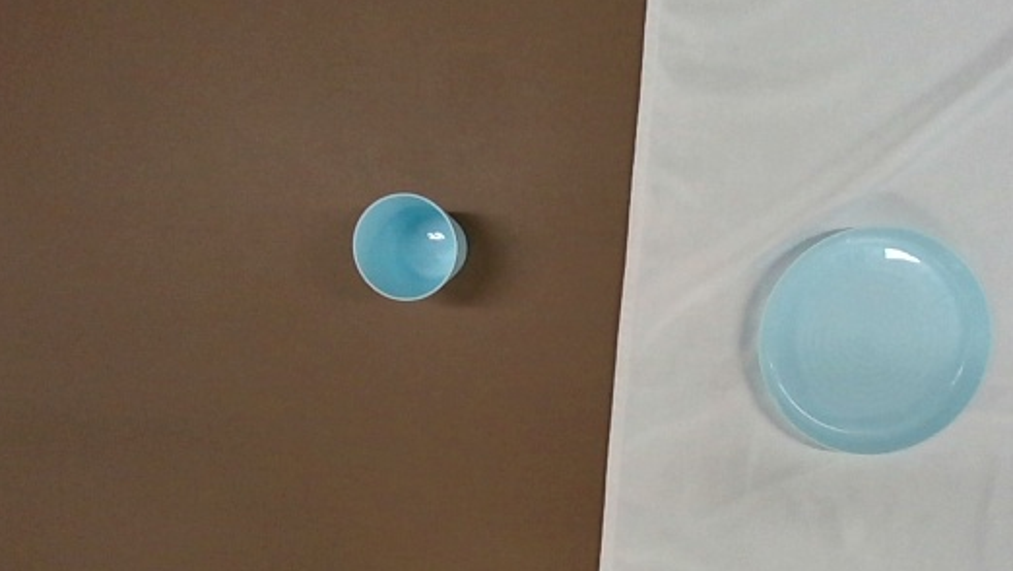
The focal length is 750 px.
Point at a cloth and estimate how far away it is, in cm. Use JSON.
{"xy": [934, 65], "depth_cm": 57.7}
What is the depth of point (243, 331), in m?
0.635
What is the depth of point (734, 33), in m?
0.580
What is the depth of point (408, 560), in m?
0.662
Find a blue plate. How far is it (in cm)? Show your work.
Pixel: (878, 321)
Edge pixels: (759, 341), (990, 341)
Span in the image = 990 - 759 = 231 px
True span ≈ 18.7 cm
Depth = focal length · true span / span in the image = 750 · 18.7 / 231 = 60.7 cm
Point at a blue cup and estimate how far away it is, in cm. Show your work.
Pixel: (408, 243)
Edge pixels: (367, 208), (443, 284)
Span in the image = √((443 - 367)² + (284 - 208)²) = 107 px
True span ≈ 8.7 cm
Depth = focal length · true span / span in the image = 750 · 8.7 / 107 = 61.0 cm
